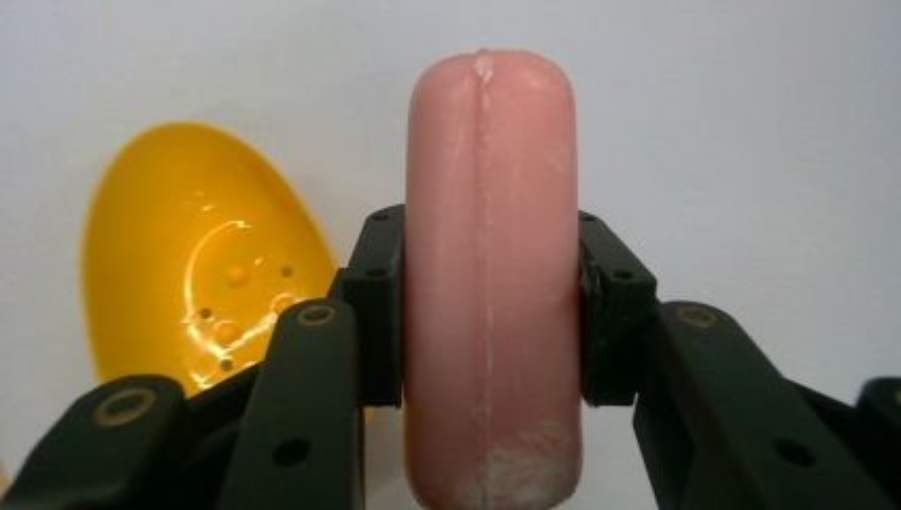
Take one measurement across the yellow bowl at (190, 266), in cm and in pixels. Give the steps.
Actual span ≈ 7.6 cm
Edge pixels: (92, 357), (275, 167)
Span in the image = √((275 - 92)² + (357 - 167)²) = 264 px
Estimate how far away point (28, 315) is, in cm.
17.8
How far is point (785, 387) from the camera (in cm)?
6.0
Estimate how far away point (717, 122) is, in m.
0.231
